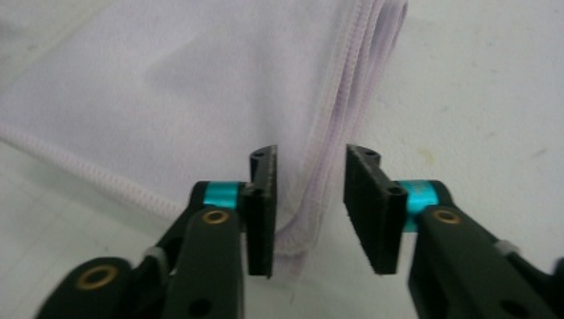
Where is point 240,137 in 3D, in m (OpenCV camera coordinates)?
(-0.018, -0.009, 0.124)

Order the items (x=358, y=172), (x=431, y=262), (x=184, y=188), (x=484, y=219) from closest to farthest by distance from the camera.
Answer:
(x=431, y=262)
(x=358, y=172)
(x=184, y=188)
(x=484, y=219)

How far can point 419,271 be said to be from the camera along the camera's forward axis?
69mm

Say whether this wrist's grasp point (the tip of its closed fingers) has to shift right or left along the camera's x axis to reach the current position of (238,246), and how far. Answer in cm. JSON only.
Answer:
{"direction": "left", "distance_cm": 1.8}

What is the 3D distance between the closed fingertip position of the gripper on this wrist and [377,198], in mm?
39

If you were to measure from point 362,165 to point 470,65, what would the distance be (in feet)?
0.463

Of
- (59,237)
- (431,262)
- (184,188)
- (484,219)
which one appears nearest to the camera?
(431,262)

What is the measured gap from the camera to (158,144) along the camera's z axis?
0.123 metres

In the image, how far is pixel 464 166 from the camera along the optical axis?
0.478 ft

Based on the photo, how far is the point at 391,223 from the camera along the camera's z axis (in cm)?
7.4

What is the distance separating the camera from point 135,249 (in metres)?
0.145

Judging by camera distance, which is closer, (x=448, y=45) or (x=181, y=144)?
(x=181, y=144)

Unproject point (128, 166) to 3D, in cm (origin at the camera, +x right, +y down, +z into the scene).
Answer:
(-6.2, 0.3, 11.6)

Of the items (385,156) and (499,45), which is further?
(499,45)

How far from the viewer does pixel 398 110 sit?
0.166m

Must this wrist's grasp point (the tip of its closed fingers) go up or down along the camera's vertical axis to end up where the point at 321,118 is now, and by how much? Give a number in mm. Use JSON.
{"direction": "up", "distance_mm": 21}

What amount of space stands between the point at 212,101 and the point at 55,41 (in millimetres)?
199

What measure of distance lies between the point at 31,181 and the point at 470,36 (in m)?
0.290

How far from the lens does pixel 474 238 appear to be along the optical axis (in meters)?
0.061

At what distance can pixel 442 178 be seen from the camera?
14.4 cm

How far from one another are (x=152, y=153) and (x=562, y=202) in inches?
7.27

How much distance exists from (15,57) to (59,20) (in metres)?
0.049

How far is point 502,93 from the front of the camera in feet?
0.538

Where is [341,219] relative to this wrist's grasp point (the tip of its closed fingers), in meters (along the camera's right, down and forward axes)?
(0.020, 0.023, 0.028)

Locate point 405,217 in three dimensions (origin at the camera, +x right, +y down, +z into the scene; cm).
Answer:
(3.2, 1.5, 7.4)

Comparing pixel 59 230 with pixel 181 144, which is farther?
pixel 59 230

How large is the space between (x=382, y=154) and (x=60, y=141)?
5.94 inches
